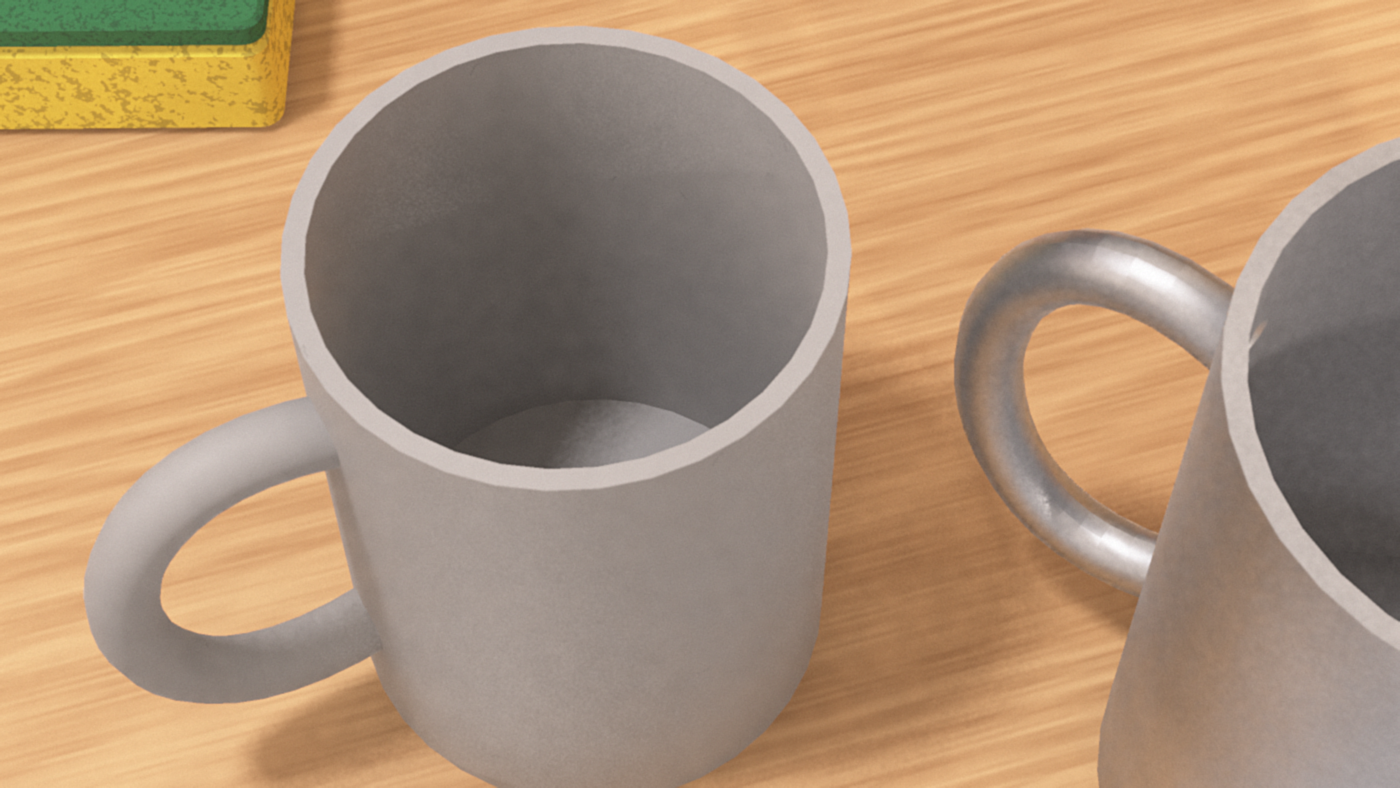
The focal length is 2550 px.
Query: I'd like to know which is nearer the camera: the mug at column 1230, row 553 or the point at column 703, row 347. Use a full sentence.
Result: In the depth comparison of the mug at column 1230, row 553 and the point at column 703, row 347, the closer one is the mug at column 1230, row 553.
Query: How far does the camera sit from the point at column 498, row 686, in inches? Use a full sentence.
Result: The point at column 498, row 686 lies at roughly 13.9in from the camera.
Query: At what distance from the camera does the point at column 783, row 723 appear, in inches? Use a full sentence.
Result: Seen from the camera, the point at column 783, row 723 lies at a depth of 15.4in.
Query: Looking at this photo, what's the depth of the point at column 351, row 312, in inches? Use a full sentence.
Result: The distance from the camera to the point at column 351, row 312 is 14.0in.
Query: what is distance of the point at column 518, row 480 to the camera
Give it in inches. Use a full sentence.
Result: The point at column 518, row 480 lies at roughly 12.0in from the camera.
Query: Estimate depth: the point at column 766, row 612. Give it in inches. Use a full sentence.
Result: The point at column 766, row 612 appears at a camera distance of 14.0in.
